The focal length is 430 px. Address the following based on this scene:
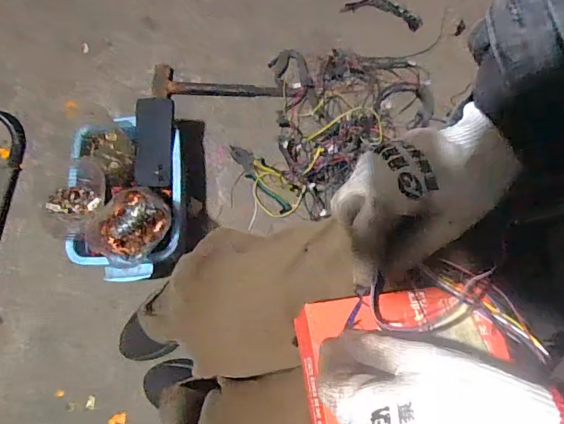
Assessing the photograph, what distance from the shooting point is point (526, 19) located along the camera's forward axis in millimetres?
290

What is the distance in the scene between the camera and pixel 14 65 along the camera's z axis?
95.6 cm

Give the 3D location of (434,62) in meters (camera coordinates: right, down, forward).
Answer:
(0.343, -0.336, 0.978)

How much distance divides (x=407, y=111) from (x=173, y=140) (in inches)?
19.88

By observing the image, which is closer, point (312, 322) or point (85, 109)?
point (312, 322)

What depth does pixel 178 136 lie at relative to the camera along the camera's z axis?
2.566 ft

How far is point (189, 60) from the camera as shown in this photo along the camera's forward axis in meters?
1.004

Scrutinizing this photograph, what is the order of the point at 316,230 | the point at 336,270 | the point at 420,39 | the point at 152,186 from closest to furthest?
the point at 336,270
the point at 316,230
the point at 152,186
the point at 420,39

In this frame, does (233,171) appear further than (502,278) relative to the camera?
Yes

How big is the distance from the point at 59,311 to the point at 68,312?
0.057 feet

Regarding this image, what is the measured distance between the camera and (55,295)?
865 millimetres

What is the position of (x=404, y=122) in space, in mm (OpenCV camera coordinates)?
(264, -192, 933)

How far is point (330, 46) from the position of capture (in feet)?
3.452

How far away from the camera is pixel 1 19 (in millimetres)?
970

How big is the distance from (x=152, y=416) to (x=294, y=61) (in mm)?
773

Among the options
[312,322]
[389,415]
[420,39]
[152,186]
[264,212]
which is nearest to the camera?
[389,415]

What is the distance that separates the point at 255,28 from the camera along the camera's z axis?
40.76 inches

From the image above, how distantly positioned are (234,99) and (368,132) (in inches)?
11.84

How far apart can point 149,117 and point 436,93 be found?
61.2cm

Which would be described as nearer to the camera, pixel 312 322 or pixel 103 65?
pixel 312 322

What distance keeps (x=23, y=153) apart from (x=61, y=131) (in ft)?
0.291

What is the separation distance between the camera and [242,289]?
1.315 feet

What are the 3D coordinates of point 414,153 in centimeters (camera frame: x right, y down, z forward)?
(8.8, -3.9, 28.8)
